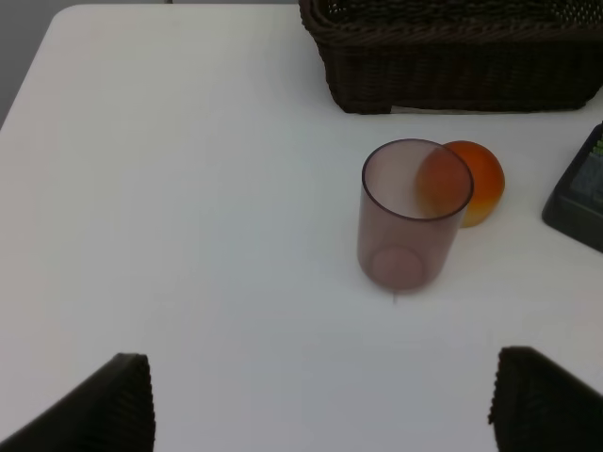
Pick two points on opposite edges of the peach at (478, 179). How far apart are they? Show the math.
True size ≈ 6.0 cm
Endpoints: (470, 141), (487, 216)
Size in the image = √((487 - 470)² + (216 - 141)²) = 77 px
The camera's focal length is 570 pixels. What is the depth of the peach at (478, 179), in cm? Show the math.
Distance = focal length · true size / size in the image = 570 · 6.0 / 77 = 44.4 cm
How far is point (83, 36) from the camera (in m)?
0.611
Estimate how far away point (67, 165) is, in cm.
50.6
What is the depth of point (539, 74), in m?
0.479
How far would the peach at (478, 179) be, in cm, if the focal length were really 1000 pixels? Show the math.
Distance = focal length · true size / size in the image = 1000 · 6.0 / 77 = 77.9 cm
